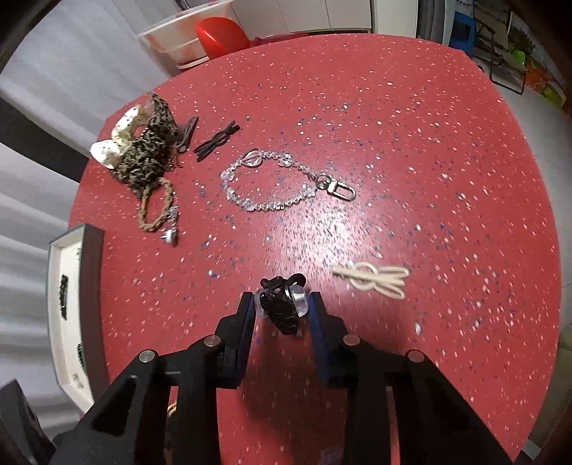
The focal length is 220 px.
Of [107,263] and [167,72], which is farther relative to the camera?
[167,72]

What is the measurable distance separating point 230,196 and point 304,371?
6.07 inches

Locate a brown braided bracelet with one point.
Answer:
(155, 207)

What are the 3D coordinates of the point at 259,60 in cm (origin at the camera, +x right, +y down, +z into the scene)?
(-3.0, -26.6, 23.5)

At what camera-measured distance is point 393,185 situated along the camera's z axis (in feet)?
0.50

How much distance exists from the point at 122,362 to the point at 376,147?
352 millimetres

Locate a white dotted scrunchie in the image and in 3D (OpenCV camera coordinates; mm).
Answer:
[118, 141], at (-207, -131, 203)

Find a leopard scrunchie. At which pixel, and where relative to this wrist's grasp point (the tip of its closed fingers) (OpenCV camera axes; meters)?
[148,157], offset (-0.145, -0.132, 0.068)

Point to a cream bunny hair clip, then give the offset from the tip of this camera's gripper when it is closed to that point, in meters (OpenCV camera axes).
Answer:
[375,279], offset (0.065, -0.012, 0.011)

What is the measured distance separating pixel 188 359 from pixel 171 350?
139 millimetres

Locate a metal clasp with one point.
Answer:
[334, 187]

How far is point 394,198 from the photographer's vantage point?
0.494 feet

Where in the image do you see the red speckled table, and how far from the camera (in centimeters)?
(410,161), 15.2 centimeters

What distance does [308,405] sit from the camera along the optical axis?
133 millimetres

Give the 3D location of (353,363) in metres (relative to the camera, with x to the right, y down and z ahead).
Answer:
(0.027, 0.044, 0.070)

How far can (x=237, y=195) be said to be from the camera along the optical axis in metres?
0.18

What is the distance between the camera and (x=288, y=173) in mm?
177

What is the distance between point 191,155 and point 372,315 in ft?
0.76

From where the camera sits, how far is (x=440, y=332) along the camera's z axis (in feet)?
0.40

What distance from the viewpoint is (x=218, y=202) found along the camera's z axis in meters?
0.19

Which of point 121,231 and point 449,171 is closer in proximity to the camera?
point 449,171

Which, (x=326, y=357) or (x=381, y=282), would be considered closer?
(x=326, y=357)

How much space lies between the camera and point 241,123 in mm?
206
